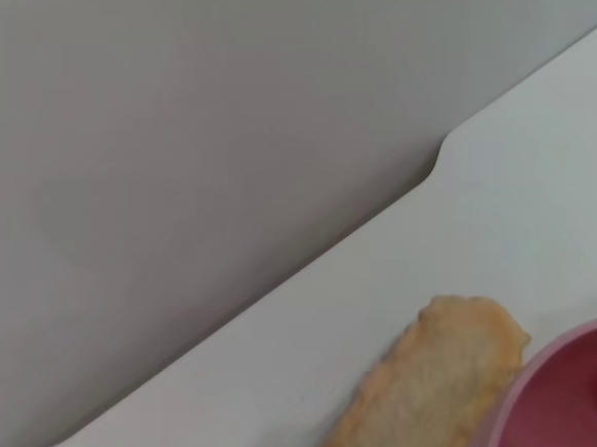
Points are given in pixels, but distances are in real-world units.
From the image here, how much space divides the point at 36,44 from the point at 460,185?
0.301 metres

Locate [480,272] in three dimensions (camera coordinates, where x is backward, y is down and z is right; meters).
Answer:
(-0.398, 0.031, 0.116)

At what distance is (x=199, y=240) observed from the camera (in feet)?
1.271

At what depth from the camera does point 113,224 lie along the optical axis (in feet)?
1.100

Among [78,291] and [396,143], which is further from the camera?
[396,143]

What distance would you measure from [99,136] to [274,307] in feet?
0.544

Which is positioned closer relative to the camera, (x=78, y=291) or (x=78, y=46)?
(x=78, y=46)

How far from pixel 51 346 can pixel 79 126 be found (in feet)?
0.459

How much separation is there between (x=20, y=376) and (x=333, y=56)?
0.258 m

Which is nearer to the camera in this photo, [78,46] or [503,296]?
[78,46]

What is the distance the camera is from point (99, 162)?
307mm

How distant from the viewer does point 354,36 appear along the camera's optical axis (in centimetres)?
37.3

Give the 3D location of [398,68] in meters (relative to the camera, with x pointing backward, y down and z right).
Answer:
(-0.417, -0.104, 0.067)

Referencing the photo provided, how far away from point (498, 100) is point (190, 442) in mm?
351

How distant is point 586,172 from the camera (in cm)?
43.8

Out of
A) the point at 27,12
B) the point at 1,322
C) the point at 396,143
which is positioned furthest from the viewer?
the point at 396,143

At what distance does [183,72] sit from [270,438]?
203mm

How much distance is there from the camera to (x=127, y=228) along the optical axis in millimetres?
343

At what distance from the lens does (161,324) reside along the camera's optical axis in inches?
16.14

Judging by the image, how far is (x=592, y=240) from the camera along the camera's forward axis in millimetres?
399

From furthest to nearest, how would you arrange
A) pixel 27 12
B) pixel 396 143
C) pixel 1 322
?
1. pixel 396 143
2. pixel 1 322
3. pixel 27 12

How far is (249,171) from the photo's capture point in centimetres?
38.0

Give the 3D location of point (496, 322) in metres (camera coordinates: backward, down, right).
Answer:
(-0.331, 0.053, 0.104)
